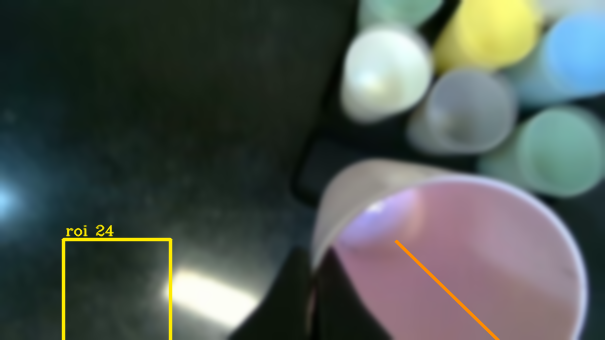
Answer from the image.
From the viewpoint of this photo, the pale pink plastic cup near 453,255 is 5 inches away.
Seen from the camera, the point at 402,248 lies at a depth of 6 inches.
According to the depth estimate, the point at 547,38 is 11 inches from the camera.
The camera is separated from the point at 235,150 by 13 inches.
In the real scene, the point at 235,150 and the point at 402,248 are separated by 9 inches, point to point.
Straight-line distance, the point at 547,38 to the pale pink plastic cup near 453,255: 11 inches.
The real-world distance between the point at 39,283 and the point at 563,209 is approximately 23 inches.
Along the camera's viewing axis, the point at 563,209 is 14 inches out.
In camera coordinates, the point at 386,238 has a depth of 6 inches.
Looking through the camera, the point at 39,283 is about 12 inches away.
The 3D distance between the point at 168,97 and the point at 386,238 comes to 12 inches.
